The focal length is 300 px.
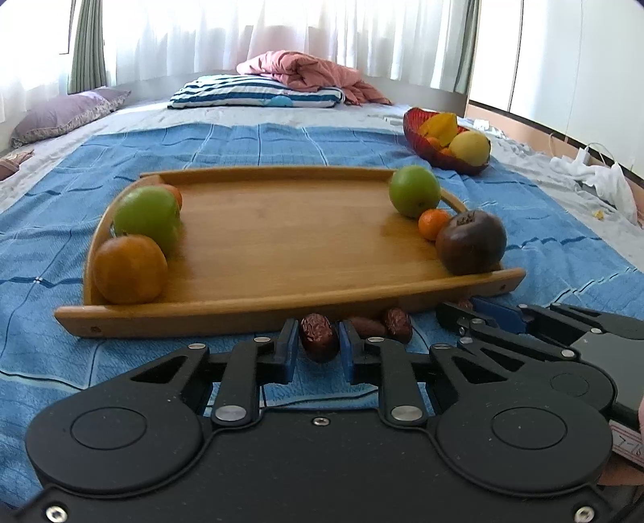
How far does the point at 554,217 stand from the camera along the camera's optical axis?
0.41 metres

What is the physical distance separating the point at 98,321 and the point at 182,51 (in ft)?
5.65

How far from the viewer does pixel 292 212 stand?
1.036ft

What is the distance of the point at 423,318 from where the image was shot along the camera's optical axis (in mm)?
213

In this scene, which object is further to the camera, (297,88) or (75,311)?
(297,88)

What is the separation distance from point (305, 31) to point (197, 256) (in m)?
1.68

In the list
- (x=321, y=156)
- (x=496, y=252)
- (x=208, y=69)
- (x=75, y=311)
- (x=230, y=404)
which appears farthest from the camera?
(x=208, y=69)

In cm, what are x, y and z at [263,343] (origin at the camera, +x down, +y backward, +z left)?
(3.2, -10.4, 2.1)

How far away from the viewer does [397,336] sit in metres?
0.18

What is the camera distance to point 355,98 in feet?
4.31

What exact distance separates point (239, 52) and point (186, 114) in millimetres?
765

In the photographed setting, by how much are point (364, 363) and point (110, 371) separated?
0.485ft

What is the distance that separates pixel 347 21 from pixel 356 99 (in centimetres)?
58.0

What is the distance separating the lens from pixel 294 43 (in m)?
1.38

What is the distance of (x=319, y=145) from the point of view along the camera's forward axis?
0.56 m

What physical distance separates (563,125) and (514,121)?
32.2 centimetres

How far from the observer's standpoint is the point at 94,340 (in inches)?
5.98

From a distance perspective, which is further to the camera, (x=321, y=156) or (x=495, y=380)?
(x=321, y=156)

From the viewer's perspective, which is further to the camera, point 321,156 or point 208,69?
point 208,69

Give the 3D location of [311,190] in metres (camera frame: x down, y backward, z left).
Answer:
(-0.079, -0.366, 0.012)

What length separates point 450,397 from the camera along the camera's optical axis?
0.232 ft

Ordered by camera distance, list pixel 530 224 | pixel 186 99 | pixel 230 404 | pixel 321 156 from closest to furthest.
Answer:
1. pixel 230 404
2. pixel 530 224
3. pixel 321 156
4. pixel 186 99

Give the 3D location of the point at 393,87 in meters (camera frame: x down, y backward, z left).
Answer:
(-1.022, -1.613, -0.441)
